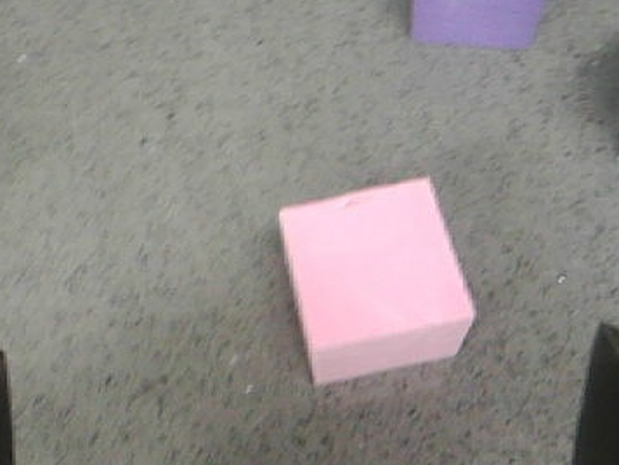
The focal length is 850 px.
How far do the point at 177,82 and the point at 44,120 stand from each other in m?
0.069

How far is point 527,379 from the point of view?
1.196 feet

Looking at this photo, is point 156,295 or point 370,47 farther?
point 370,47

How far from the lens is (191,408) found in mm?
365

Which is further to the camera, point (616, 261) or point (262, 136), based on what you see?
point (262, 136)

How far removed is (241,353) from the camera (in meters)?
0.373

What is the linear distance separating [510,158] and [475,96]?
37 mm

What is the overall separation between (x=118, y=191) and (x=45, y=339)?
7.7 centimetres

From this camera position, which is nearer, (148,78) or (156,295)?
(156,295)

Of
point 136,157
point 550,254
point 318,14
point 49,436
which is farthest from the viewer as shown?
point 318,14

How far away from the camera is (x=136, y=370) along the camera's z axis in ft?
1.221

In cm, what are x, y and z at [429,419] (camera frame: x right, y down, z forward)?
(5.0, 7.8, 35.9)

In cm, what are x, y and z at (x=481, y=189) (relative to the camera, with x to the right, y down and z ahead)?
(8.0, -2.0, 39.9)

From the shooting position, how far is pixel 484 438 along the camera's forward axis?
356mm

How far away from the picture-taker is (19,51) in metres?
0.440

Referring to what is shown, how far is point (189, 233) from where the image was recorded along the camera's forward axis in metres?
0.397

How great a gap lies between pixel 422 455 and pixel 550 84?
0.627 feet

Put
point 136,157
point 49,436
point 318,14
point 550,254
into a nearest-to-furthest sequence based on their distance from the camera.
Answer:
point 49,436 < point 550,254 < point 136,157 < point 318,14

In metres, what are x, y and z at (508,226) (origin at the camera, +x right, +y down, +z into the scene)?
(0.091, -0.003, 0.392)

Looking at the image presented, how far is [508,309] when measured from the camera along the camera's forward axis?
0.376m

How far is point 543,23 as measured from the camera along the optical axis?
0.433 metres

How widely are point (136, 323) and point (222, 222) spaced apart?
0.061 meters

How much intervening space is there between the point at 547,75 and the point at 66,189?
0.793 feet
